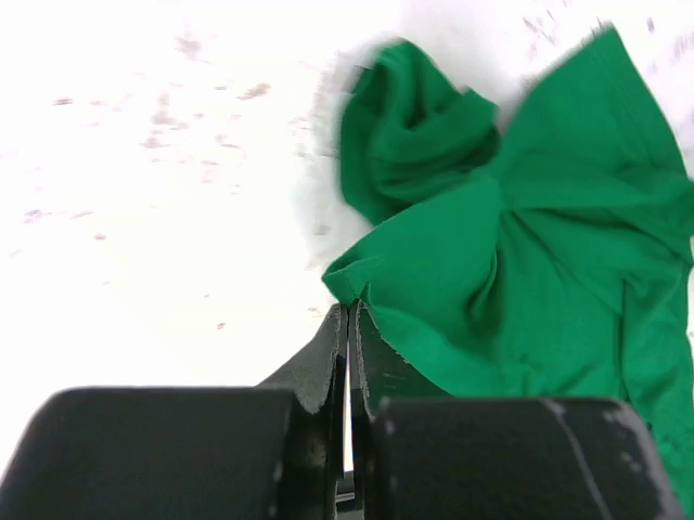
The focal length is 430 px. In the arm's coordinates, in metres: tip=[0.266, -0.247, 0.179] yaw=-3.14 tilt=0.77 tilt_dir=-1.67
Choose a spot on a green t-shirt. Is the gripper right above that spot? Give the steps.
Green t-shirt: pixel (521, 271)
Spot straight below the gripper: (328, 260)
Offset right in the image ≈ 0.144 m
Offset up in the image ≈ -0.008 m
Image right, in the arm's axes = (cos(yaw), sin(yaw)) = (cos(-3.14), sin(-3.14)) = (-1.000, -0.002)
Image up, in the arm's axes = (-sin(yaw), cos(yaw)) = (0.002, -1.000)
Move = offset right · image right + offset up · image up = 0.144 · (-1.000, -0.002) + (-0.008) · (0.002, -1.000) = (-0.144, 0.008) m
Target = tip + move = (0.266, -0.247) + (-0.144, 0.008) = (0.122, -0.239) m
Distance to move = √((-0.144)² + 0.008²) = 0.144 m
Lined up (within 0.02 m)? 0.144 ≥ 0.02, so no
